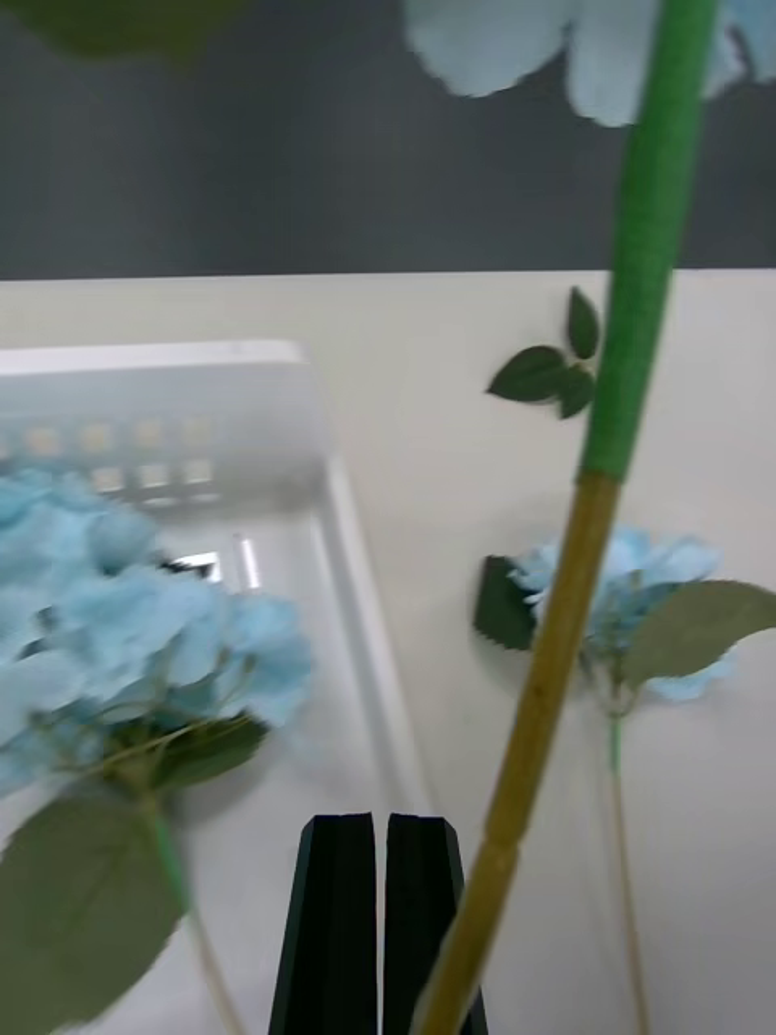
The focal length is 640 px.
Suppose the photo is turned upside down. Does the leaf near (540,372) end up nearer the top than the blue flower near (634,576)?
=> no
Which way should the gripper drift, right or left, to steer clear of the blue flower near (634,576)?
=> left
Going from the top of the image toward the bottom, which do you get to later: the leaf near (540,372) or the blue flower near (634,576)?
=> the blue flower
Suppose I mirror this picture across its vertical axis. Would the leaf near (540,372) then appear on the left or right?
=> left
